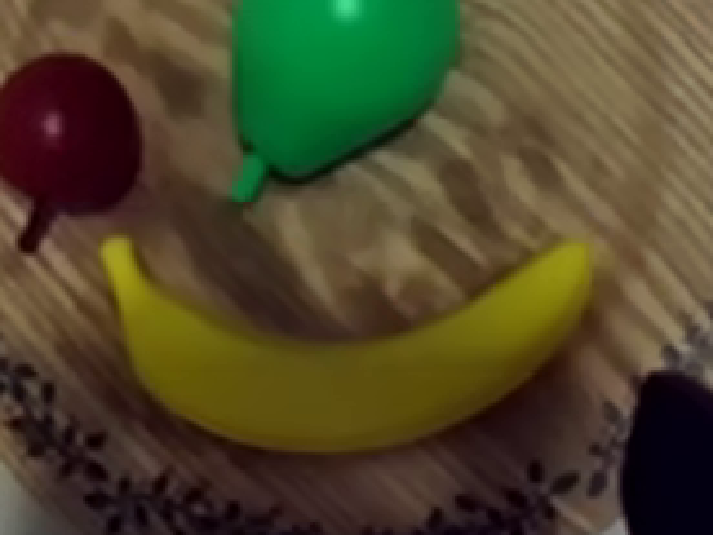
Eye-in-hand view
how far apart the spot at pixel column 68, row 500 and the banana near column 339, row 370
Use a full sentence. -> The Euclidean distance from the spot at pixel column 68, row 500 to the banana near column 339, row 370 measures 11.2cm.
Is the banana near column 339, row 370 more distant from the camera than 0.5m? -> no
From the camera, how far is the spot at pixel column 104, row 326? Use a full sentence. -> Seen from the camera, the spot at pixel column 104, row 326 lies at a depth of 33.6cm.
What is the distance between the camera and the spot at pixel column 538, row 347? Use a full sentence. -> The distance from the camera to the spot at pixel column 538, row 347 is 30.5cm.
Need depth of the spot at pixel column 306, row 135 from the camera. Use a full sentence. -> Along the camera's viewing axis, the spot at pixel column 306, row 135 is 29.3cm out.
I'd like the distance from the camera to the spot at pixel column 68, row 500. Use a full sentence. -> The spot at pixel column 68, row 500 lies at roughly 33.2cm from the camera.
